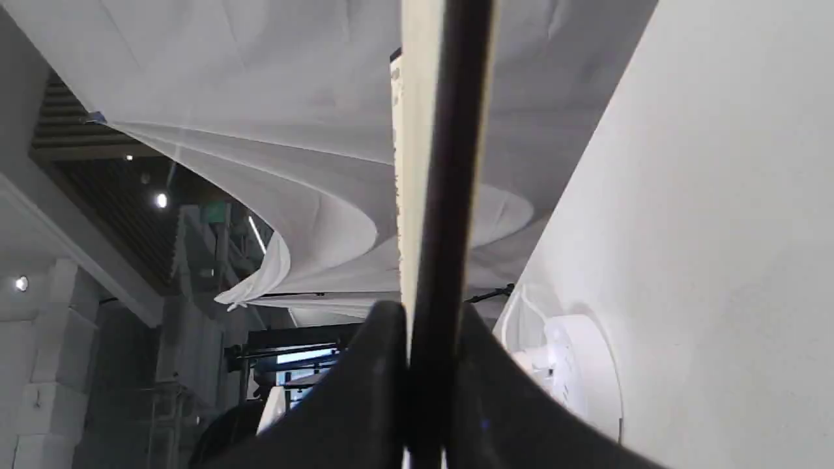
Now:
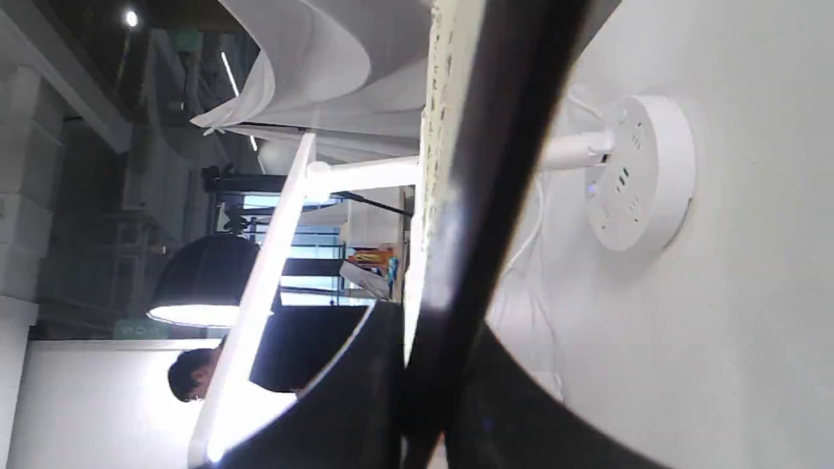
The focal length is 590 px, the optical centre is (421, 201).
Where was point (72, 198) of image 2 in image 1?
[107, 379]
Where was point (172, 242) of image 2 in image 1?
[206, 410]
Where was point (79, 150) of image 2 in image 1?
[114, 330]
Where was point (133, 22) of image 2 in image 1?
[163, 203]
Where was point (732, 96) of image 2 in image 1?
[630, 329]
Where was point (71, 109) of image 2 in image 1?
[106, 292]
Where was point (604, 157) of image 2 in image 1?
[550, 372]
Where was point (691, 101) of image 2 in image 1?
[607, 325]
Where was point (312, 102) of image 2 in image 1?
[327, 268]
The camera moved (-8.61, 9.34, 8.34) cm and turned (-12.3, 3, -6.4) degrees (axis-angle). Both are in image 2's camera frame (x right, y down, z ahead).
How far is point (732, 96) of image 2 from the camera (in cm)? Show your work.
Same point in image 1: (630, 329)
Lens distortion: small
With the camera's turn undone = (630, 329) rotated by (12.3, -3, 6.4) degrees = (583, 219)
Parallax in x = 583 − 732 = -149 px
Pixels from centre = 583 − 421 = 162 px
Depth = (focal length × move right − pixels from centre × move ahead) ÷ parallax = (590 × (-8.61) − 162 × 8.34) ÷ (-149) = (-5079.9 − 1351.08) ÷ (-149) = -6430.98 ÷ (-149) = 43.2 cm
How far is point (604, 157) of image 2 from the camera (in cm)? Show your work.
Same point in image 1: (550, 372)
Lens distortion: small
With the camera's turn undone = (550, 372) rotated by (12.3, -3, 6.4) degrees = (502, 251)
Parallax in x = 502 − 604 = -102 px
Pixels from centre = 502 − 421 = 81 px
Depth = (focal length × move right − pixels from centre × move ahead) ÷ parallax = (590 × (-8.61) − 81 × 8.34) ÷ (-102) = (-5079.9 − 675.54) ÷ (-102) = -5755.44 ÷ (-102) = 56.4 cm
